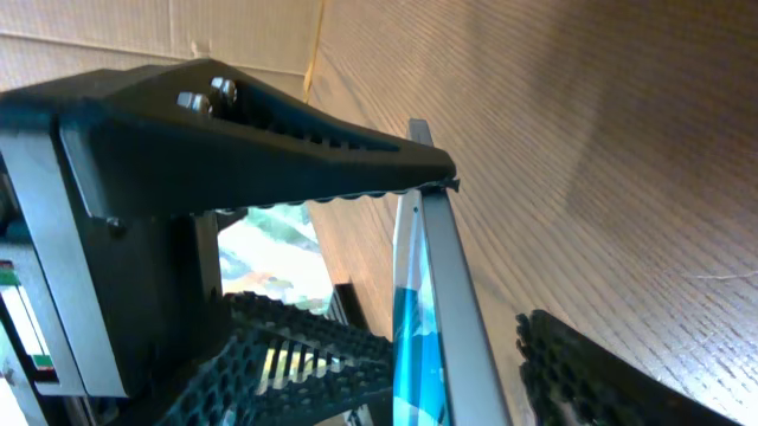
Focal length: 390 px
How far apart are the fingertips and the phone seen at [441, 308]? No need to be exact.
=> Approximately 0.04 meters.
